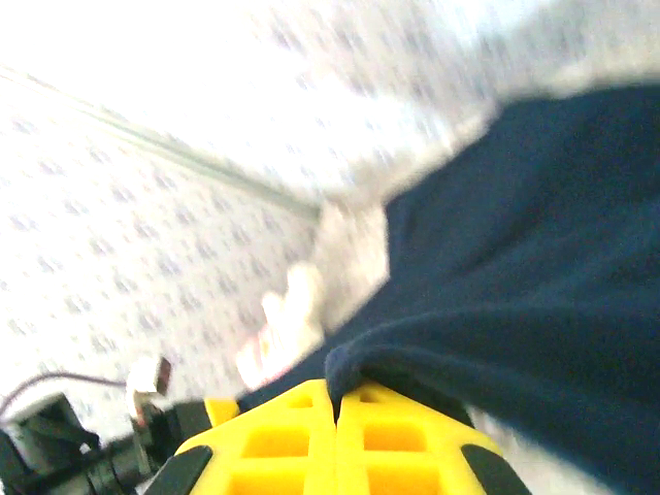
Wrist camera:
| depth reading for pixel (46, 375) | 68cm |
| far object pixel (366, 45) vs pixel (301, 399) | pixel (366, 45) |
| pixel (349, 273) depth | 78cm |
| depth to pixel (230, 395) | 84cm |
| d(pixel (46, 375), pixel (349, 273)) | 56cm |
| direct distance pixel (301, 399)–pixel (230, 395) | 83cm |
